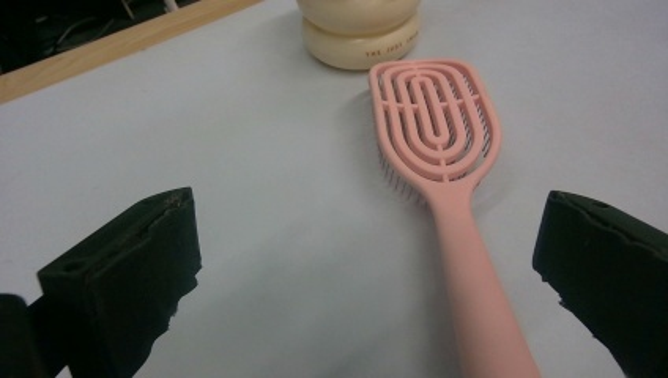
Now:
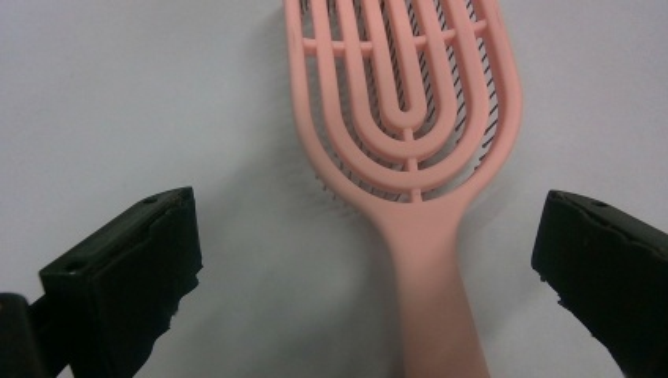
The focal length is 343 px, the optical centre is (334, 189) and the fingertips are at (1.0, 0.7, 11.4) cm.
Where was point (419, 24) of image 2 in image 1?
[443, 97]
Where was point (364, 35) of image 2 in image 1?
[413, 101]
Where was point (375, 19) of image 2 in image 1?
[419, 94]
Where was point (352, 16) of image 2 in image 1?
[406, 92]
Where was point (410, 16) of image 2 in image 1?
[438, 94]
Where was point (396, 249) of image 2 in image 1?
[435, 206]
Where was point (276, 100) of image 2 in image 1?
[356, 141]
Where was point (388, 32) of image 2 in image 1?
[426, 101]
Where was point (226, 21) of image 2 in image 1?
[326, 99]
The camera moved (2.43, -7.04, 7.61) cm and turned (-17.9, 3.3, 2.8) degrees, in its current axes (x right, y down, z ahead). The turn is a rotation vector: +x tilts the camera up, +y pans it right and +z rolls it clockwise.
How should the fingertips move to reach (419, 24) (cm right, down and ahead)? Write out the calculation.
Match in image 1: (443, 97)
Lens distortion: small
Corrected for the turn = (443, 97) rotated by (17.9, -3.3, -2.8) degrees = (428, -36)
Shift in y = -36 - 24 = -60 px
Pixels from centre = -36 - 189 = -225 px
Depth = (focal length * move down - pixels from centre * move ahead) / shift = (343 * (-7.04) - (-225) * 7.61) / (-60) = (-2414.72 - (-1712.25)) / (-60) = -702.47 / (-60) = 11.7 cm
Right of the camera = (x - centre x) * depth / focal length = (419 - 334) * 11.7 / 343 = 2.9 cm
Down from the camera = (y - centre y) * depth / focal length = (24 - 189) * 11.7 / 343 = -5.6 cm
From the fingertips = (right, down, depth) - fingertips = (2.9, -5.6, 11.7) - (1.0, 0.7, 11.4) = (1.9, -6.3, 0.3) cm
Would closing now pinch that exact spot? no
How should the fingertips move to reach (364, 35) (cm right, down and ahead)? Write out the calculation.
Match in image 1: (413, 101)
Lens distortion: small
Corrected for the turn = (413, 101) rotated by (17.9, -3.3, -2.8) degrees = (394, -30)
Shift in y = -30 - 35 = -65 px
Pixels from centre = -30 - 189 = -219 px
Depth = (focal length * move down - pixels from centre * move ahead) / shift = (343 * (-7.04) - (-219) * 7.61) / (-65) = (-2414.72 - (-1666.59)) / (-65) = -748.13 / (-65) = 11.5 cm
Right of the camera = (x - centre x) * depth / focal length = (364 - 334) * 11.5 / 343 = 1.0 cm
Down from the camera = (y - centre y) * depth / focal length = (35 - 189) * 11.5 / 343 = -5.2 cm
From the fingertips = (right, down, depth) - fingertips = (1.0, -5.2, 11.5) - (1.0, 0.7, 11.4) = (0.0, -5.9, 0.1) cm
Would closing now pinch that exact spot? no
